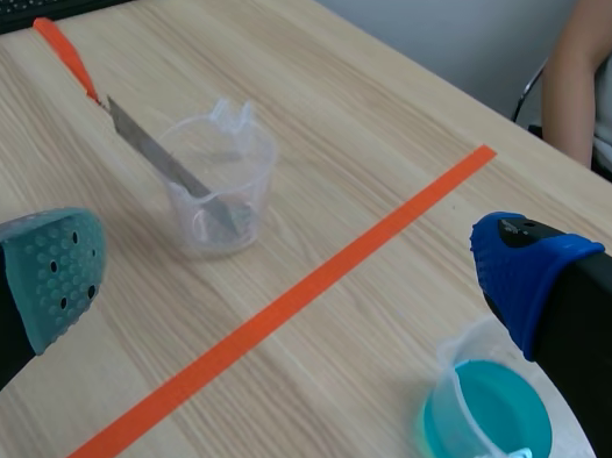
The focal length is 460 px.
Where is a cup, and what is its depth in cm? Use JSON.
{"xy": [227, 152], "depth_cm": 42.8}
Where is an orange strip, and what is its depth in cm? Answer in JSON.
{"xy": [127, 429], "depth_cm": 30.4}
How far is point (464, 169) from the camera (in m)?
0.494
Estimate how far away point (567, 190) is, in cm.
49.0
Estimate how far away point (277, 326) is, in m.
0.361
